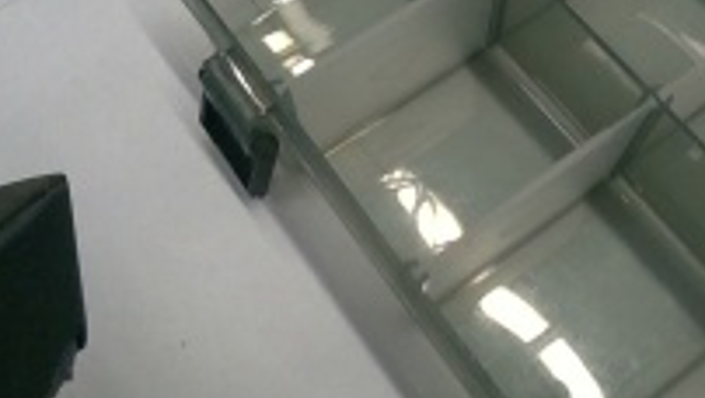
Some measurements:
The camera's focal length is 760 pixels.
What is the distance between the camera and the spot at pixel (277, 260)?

19.0 cm

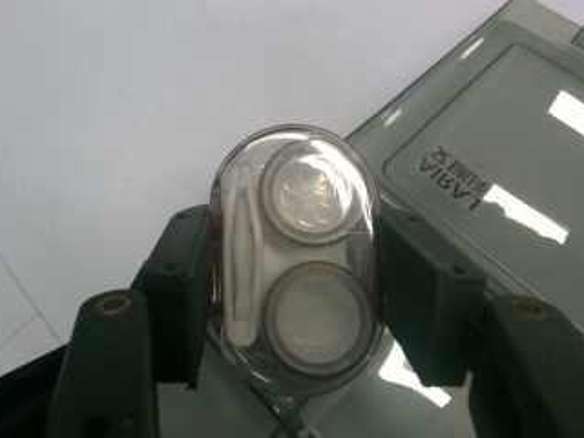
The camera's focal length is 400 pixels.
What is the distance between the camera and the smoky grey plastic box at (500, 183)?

17.0 cm

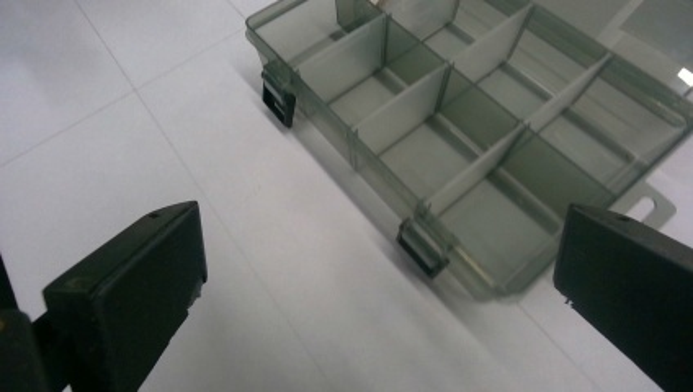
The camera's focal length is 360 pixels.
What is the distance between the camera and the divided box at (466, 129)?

20.2 cm

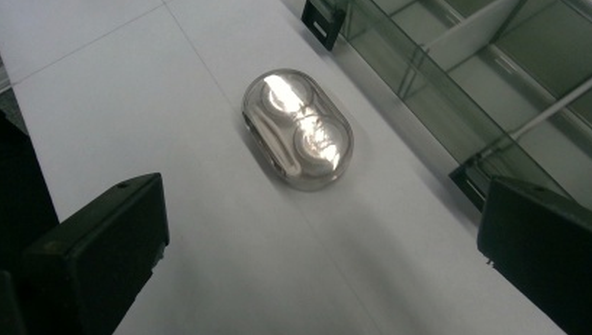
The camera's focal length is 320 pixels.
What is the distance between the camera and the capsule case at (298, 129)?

14.9 cm

